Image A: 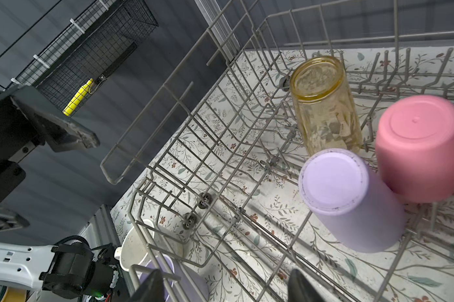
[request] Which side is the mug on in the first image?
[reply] Right.
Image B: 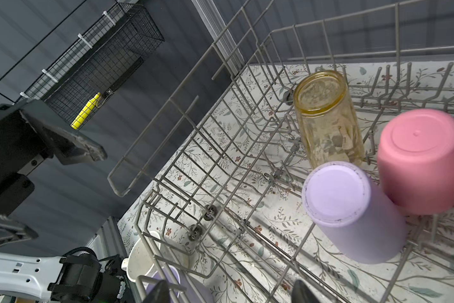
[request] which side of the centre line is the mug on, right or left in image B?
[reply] Right.
